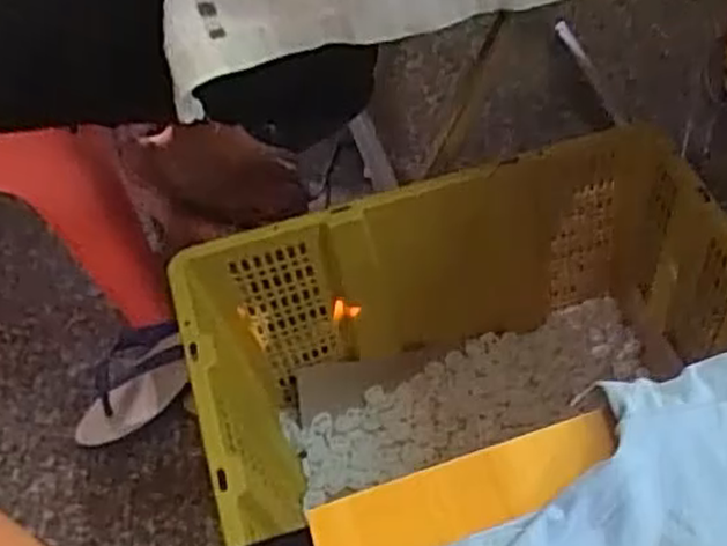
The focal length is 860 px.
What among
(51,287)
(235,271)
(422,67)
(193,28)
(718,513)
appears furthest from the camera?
(422,67)

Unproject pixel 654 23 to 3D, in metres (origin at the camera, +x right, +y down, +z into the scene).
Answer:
(0.455, -0.389, 1.323)

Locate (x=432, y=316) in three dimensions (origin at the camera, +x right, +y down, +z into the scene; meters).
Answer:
(0.077, 0.048, 0.934)

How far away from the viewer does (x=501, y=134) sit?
1153 millimetres

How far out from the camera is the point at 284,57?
633 mm

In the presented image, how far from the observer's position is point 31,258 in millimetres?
1135

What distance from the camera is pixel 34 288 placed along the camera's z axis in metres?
1.140

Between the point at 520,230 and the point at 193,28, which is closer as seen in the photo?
the point at 193,28

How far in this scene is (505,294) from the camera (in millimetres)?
921

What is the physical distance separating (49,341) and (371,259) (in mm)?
443

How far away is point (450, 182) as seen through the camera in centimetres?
78.9

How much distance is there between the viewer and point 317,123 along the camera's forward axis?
2.462 feet

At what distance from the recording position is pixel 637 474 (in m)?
0.278

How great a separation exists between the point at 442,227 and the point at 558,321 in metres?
0.220

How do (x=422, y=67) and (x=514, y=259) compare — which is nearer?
(x=514, y=259)

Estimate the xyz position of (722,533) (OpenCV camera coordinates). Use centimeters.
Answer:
(12.0, 8.7, 26.7)

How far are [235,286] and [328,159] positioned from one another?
0.363 meters

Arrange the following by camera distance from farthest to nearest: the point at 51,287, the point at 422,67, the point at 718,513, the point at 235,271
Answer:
the point at 422,67 → the point at 51,287 → the point at 235,271 → the point at 718,513

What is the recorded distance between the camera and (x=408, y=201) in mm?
791

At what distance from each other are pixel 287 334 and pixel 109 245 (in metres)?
0.195

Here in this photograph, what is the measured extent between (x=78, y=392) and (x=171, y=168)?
272 mm

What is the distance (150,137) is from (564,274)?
0.484 m

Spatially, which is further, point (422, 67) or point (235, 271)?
point (422, 67)
